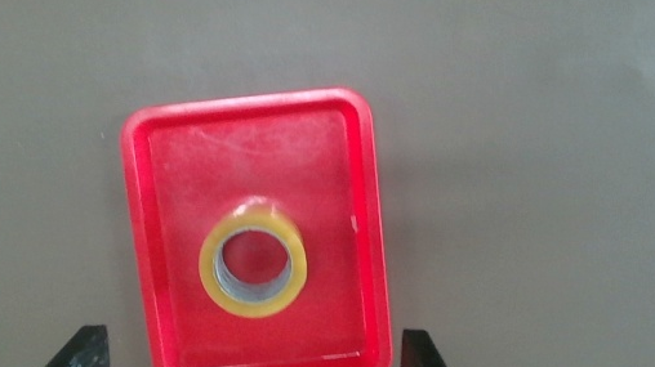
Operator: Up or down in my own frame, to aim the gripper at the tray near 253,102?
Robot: It's up in the gripper's frame.
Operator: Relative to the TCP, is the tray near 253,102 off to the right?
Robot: Nope
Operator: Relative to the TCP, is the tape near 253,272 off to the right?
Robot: Nope
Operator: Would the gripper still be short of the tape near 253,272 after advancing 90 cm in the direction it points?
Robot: Nope
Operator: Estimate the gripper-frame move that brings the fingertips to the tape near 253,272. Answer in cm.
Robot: Move 3.1 cm left, 11.5 cm down and 39.8 cm forward.
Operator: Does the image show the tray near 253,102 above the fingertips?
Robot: Yep.
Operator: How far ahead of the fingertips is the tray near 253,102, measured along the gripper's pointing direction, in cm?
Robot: 38.2 cm ahead.
